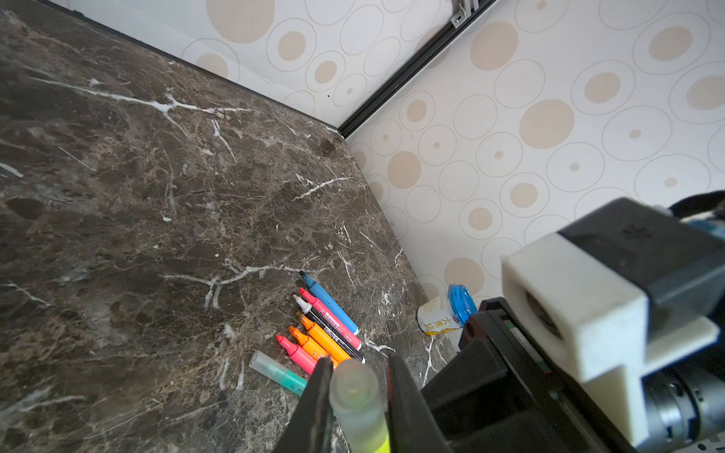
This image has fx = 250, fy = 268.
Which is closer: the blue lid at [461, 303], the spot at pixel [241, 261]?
the spot at pixel [241, 261]

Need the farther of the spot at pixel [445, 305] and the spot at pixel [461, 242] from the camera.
the spot at pixel [461, 242]

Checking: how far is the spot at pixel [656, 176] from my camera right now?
around 52.0 centimetres

